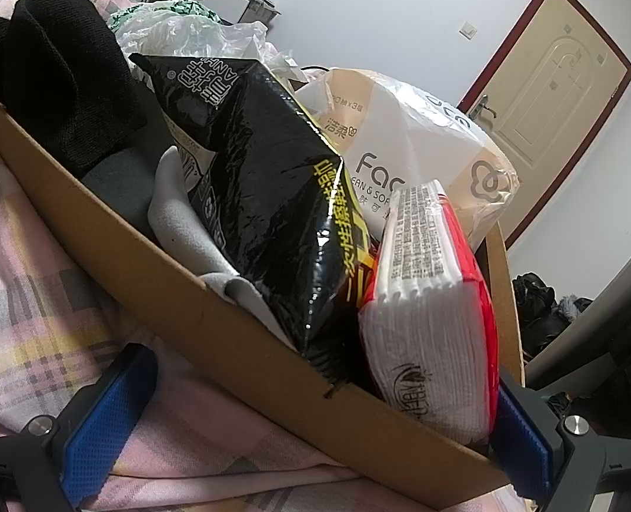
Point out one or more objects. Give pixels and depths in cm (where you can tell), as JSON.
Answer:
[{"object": "white cloth", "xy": [190, 222]}, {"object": "big tissue pack", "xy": [426, 140], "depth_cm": 22.6}, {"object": "black snack bag", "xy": [273, 211]}]

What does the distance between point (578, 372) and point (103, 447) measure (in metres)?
1.570

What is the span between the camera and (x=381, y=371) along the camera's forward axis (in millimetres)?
87

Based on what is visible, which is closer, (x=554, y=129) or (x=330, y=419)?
(x=330, y=419)

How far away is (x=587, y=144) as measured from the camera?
2062mm

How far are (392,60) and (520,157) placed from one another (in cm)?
111.3

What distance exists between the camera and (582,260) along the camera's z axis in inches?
70.63

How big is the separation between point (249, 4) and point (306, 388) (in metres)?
2.119

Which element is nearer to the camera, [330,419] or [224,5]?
[330,419]

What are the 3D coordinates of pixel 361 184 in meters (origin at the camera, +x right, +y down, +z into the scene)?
(0.030, -0.047, 0.233)

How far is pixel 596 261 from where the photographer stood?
167.6 cm

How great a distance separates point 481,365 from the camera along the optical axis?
0.261 ft

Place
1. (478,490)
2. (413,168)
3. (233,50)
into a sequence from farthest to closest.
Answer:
1. (413,168)
2. (233,50)
3. (478,490)

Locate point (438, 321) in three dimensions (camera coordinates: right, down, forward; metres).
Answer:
(0.028, 0.015, 0.078)

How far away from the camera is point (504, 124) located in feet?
7.061

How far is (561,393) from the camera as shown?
117.1 cm

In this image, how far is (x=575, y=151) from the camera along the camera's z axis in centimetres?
211.0

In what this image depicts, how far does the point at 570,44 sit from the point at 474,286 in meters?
2.833
